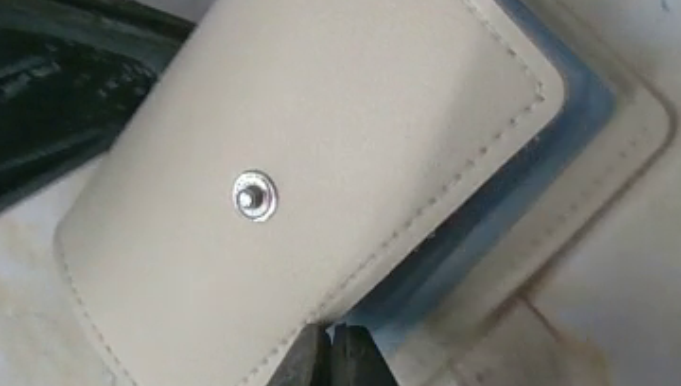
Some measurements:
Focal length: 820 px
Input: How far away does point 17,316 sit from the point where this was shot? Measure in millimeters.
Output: It's roughly 264 millimeters from the lens.
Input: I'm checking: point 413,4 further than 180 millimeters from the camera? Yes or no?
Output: No
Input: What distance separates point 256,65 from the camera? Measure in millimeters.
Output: Its depth is about 145 millimeters.
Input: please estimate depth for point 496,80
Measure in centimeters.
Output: Depth: 12.0 centimeters.
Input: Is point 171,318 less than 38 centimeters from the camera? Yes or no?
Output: Yes
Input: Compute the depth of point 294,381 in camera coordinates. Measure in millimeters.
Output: Somewhere near 111 millimeters.
